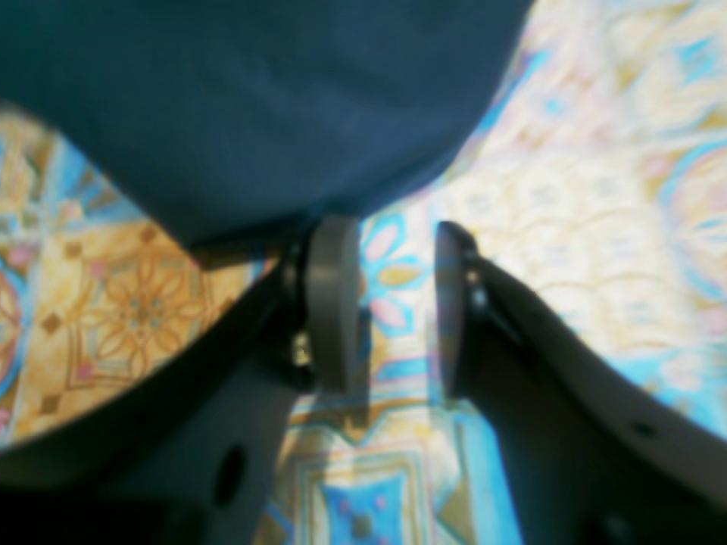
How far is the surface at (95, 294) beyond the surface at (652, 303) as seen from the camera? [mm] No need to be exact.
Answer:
25 mm.
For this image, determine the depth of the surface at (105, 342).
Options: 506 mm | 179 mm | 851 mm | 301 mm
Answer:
179 mm
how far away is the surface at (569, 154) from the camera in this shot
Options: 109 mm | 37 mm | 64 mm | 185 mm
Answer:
185 mm
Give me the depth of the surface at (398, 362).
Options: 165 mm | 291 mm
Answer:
165 mm
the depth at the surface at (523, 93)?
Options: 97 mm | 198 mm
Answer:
198 mm
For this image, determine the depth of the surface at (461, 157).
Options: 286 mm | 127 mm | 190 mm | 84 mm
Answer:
190 mm
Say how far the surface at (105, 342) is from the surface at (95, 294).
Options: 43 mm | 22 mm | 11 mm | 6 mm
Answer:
22 mm
